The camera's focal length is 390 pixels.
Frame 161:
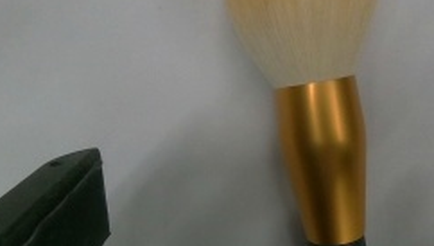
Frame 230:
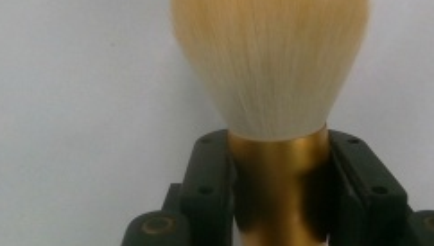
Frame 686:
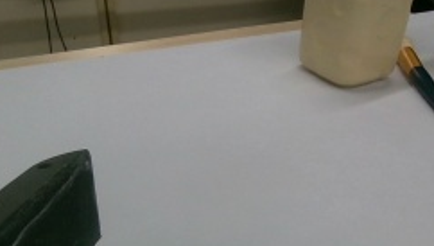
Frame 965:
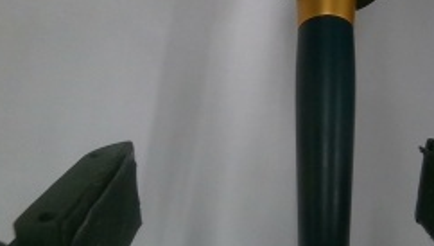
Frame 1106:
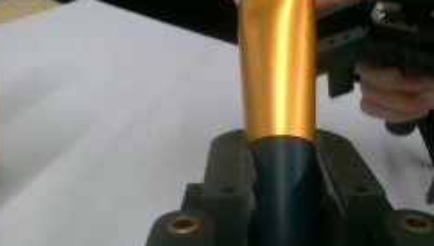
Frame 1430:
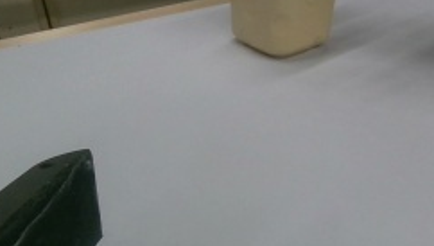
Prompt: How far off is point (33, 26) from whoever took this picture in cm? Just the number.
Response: 143.5

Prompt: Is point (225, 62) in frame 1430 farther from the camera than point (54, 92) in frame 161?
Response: Yes.

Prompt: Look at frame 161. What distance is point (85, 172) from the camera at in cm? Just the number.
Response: 8.4

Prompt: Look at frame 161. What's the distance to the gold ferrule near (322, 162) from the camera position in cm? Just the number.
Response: 10.0

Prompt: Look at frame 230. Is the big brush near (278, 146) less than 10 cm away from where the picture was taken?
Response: Yes.

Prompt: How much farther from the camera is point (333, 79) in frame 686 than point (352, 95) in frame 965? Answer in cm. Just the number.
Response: 27.4

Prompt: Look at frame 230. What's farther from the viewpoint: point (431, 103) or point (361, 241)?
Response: point (431, 103)

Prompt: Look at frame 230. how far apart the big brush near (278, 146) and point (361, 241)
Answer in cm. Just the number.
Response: 2.2

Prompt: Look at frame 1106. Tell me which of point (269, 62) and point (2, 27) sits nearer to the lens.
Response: point (269, 62)

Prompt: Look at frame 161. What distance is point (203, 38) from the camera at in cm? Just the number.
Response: 12.7

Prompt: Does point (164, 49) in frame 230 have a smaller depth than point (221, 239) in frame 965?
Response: Yes.

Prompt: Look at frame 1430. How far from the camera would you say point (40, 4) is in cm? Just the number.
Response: 142.0

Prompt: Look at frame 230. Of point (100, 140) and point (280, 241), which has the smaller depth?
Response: point (280, 241)

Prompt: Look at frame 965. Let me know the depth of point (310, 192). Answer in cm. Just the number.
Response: 9.6

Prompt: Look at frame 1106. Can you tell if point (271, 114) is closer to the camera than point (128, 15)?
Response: Yes.

